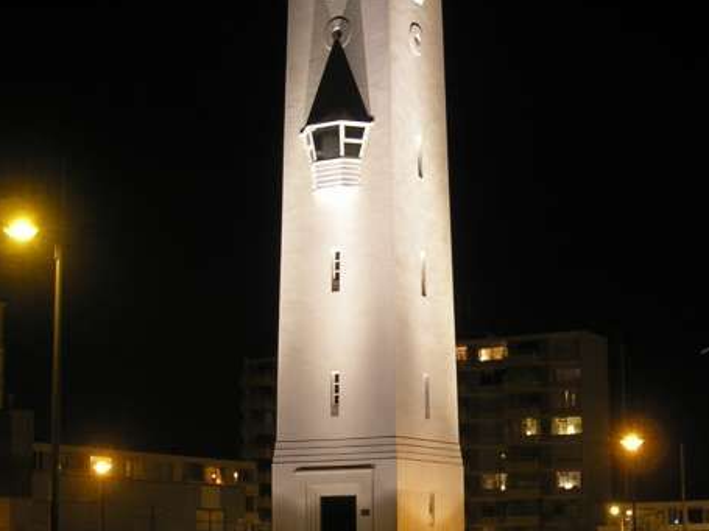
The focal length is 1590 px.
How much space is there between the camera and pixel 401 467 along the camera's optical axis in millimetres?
52161

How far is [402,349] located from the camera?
5294 cm

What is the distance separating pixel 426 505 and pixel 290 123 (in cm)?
1395

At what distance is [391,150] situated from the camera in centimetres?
5340

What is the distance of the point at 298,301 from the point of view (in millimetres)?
54566

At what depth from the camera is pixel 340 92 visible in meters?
54.4

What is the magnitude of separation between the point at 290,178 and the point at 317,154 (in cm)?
160

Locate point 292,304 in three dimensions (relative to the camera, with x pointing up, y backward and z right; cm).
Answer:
(-133, -5470, -213)

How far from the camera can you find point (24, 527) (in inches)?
3008

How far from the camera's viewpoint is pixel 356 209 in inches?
2115

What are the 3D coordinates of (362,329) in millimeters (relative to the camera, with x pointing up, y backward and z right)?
(-2135, -53337, 262)

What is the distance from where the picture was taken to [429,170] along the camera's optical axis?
2192 inches

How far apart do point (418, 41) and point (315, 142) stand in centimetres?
561

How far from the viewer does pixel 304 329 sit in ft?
178

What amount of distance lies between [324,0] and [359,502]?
17552 millimetres

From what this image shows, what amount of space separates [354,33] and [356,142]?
410 cm

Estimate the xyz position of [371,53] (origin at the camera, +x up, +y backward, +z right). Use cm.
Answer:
(727, -5454, 59)

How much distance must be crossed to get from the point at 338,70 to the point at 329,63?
0.48 meters
